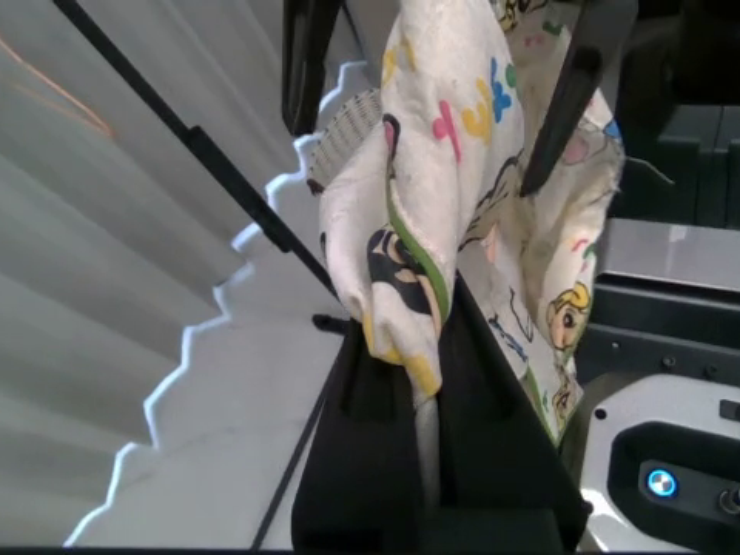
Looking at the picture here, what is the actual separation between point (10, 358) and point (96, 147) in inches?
19.92

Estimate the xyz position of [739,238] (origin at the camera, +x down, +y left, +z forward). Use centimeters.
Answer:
(-2.7, -25.5, 34.6)

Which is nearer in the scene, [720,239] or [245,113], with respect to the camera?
[720,239]

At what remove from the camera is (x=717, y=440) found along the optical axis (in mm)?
305

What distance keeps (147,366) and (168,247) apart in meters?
0.334

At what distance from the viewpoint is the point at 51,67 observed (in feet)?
3.417

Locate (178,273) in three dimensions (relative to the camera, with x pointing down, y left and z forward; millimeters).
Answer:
(-11, 527, 1377)

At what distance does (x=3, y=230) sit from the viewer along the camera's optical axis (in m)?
1.024

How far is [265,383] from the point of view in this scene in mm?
1331

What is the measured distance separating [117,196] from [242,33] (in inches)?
24.31

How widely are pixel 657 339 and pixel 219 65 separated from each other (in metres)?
1.377

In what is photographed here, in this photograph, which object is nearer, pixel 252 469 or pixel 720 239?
pixel 720 239

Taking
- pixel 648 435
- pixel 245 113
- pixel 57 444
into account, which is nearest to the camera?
pixel 648 435

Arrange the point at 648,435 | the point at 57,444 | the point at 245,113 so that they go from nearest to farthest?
the point at 648,435 < the point at 57,444 < the point at 245,113

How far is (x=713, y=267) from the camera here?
1.114 feet

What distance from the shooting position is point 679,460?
32.1 centimetres

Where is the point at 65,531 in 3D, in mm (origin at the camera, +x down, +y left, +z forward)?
(650, 779, 1263)

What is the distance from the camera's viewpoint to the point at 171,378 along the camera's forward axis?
4.737 feet

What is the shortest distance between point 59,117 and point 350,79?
44.46 inches

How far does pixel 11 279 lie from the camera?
41.16 inches

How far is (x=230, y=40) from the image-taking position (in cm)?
142.0

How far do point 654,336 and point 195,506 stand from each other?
1193 millimetres

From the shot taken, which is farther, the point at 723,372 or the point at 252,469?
the point at 252,469
